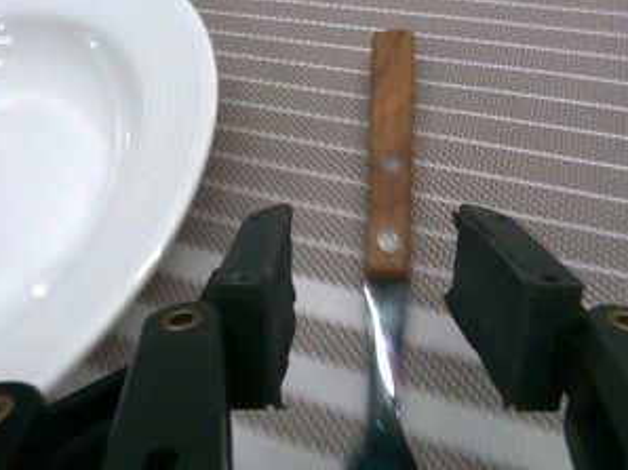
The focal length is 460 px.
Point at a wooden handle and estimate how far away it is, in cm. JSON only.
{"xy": [393, 116], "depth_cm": 15.8}
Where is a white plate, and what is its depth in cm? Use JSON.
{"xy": [53, 74], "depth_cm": 19.0}
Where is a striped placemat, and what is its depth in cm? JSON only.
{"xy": [532, 53], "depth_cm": 17.6}
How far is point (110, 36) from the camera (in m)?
0.173
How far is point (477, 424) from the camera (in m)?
0.118
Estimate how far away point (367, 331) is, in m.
0.133
